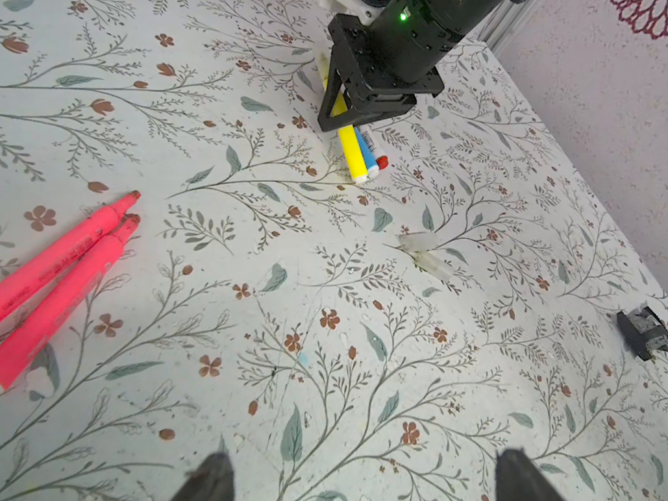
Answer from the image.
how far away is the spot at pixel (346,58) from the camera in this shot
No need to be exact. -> about 33 cm
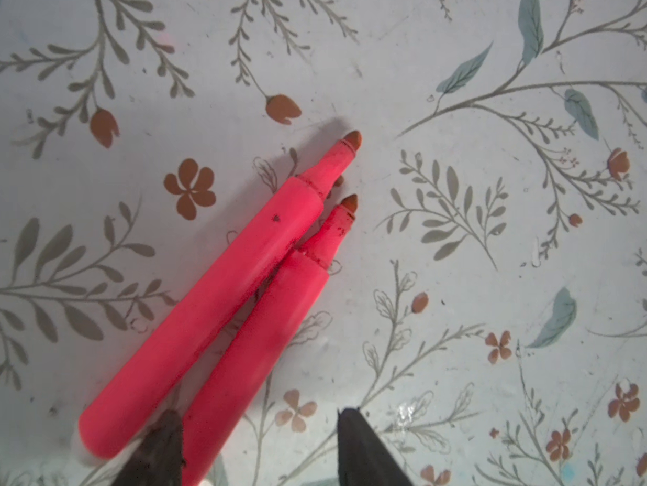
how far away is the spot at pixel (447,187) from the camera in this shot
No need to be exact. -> about 14 cm
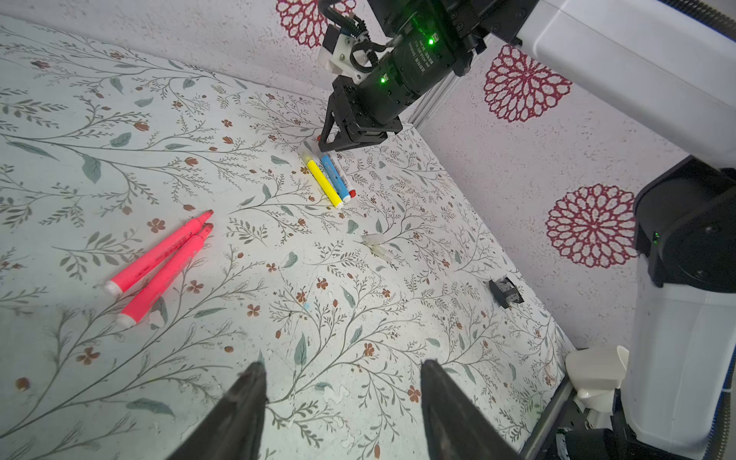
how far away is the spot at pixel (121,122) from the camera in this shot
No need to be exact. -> about 33 cm
